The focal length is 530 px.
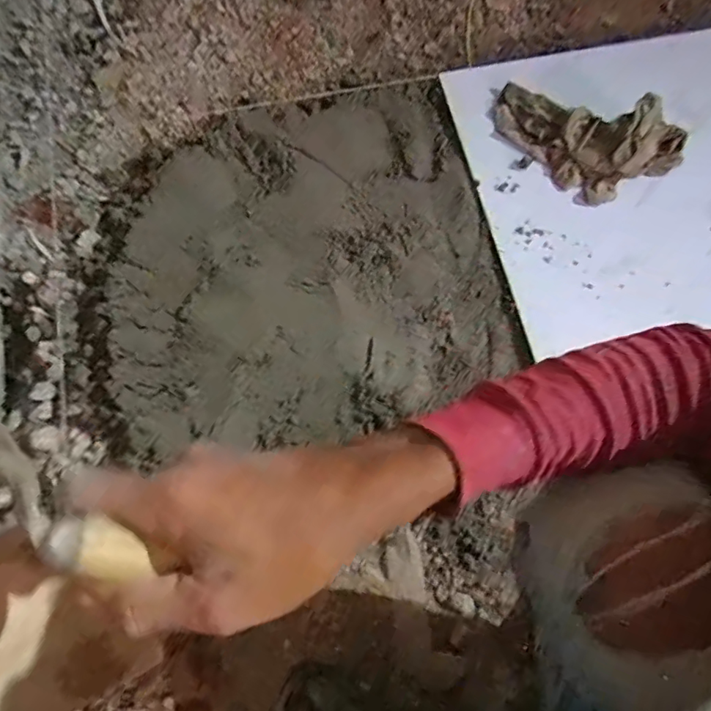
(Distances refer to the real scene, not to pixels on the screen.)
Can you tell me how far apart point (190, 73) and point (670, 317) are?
86.3 centimetres

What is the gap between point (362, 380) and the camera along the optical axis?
0.698 meters

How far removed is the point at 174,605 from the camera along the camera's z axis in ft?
0.695

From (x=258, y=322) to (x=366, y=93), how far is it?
42.9 cm

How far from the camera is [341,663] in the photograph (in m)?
0.626

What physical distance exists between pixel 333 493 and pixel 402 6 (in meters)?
1.031

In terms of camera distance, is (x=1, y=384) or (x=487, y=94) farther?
(x=487, y=94)

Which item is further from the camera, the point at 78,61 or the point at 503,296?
the point at 78,61

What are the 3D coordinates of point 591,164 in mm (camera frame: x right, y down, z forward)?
(341, -277, 764)

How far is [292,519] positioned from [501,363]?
537mm

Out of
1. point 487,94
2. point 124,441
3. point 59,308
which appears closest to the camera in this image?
point 124,441

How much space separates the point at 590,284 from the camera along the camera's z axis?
743 mm

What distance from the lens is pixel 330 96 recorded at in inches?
33.73

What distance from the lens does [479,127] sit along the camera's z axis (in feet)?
2.678

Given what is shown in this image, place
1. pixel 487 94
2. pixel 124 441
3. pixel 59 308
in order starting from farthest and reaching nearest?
pixel 487 94, pixel 59 308, pixel 124 441

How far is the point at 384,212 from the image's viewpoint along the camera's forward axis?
0.779m

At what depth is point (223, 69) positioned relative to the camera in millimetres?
913

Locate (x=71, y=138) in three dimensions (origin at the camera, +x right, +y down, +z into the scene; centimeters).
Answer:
(-47.4, -36.1, 88.0)

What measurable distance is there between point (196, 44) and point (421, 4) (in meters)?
0.409

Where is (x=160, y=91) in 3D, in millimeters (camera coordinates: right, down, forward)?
(-331, -450, 897)

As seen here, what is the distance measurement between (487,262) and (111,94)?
698mm

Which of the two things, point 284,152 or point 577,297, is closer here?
point 577,297

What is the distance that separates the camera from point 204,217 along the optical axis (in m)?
0.786
